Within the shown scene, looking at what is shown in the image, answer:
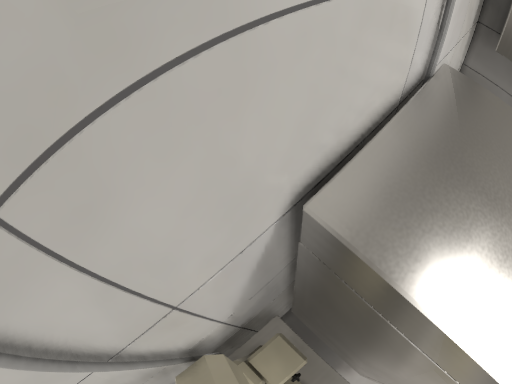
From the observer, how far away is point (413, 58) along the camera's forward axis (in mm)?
412

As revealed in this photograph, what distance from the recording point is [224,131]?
20.2 cm

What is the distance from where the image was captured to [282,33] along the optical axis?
0.17 meters

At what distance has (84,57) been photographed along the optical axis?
3.79 inches

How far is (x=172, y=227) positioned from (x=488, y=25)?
1717mm

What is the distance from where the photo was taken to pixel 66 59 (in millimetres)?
90

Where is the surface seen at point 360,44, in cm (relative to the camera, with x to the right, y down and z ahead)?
(12.0, -17.0, 25.5)

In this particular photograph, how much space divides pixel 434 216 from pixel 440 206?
0.91 inches

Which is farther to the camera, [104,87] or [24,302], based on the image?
[24,302]

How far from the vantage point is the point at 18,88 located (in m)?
0.08

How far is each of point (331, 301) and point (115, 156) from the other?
0.59 metres

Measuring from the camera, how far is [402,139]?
407 mm

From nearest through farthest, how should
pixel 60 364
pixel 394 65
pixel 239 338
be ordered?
pixel 60 364 → pixel 394 65 → pixel 239 338

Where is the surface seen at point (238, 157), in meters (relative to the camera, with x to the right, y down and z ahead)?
(-0.016, -0.031, 0.236)

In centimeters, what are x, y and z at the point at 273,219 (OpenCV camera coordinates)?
(2.6, 4.1, 39.1)

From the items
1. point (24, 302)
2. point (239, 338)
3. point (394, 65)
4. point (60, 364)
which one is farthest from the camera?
point (239, 338)

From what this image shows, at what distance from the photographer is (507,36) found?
601 mm

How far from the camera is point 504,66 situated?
2.880ft

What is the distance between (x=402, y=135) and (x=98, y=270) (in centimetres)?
48.3

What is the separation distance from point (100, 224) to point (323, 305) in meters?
0.67

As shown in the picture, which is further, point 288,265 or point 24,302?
point 288,265

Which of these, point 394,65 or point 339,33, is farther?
point 394,65
